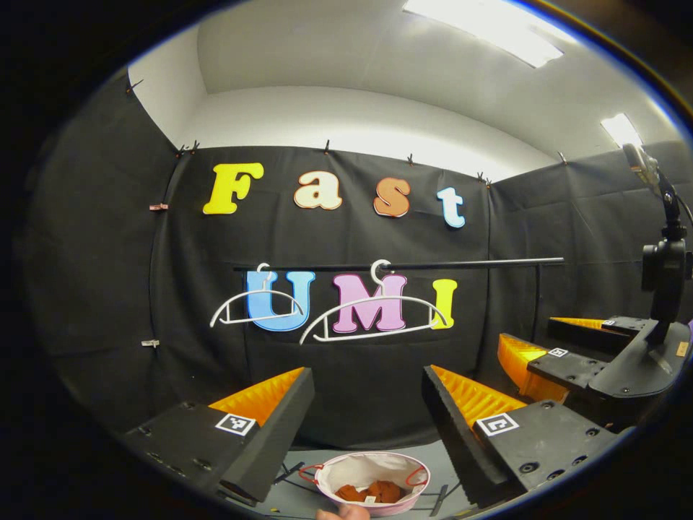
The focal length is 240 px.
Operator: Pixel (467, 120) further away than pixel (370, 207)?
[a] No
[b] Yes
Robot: b
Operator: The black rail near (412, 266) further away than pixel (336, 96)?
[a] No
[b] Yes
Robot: a
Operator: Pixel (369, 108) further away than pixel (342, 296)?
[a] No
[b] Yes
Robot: b
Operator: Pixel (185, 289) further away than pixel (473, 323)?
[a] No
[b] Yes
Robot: a
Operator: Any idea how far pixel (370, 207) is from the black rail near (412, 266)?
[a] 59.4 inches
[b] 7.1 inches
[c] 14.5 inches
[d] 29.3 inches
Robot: d
